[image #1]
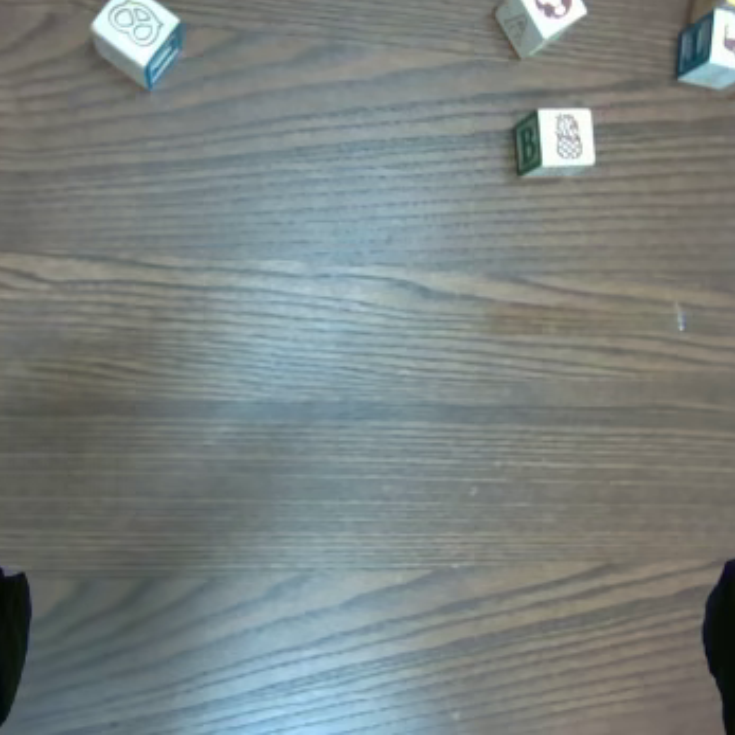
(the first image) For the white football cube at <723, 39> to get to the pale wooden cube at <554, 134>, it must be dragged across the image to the left.
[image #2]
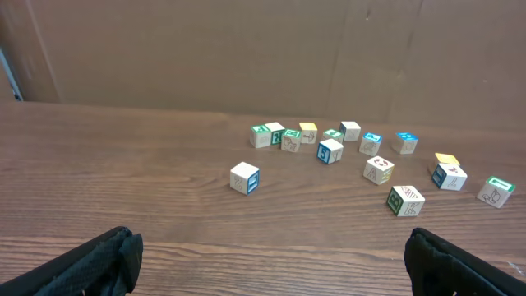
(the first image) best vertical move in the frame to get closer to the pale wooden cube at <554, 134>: up
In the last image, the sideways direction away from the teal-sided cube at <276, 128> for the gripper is left.
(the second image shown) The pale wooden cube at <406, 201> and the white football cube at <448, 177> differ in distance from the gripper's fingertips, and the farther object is the white football cube.
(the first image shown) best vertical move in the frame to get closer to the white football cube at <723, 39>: up
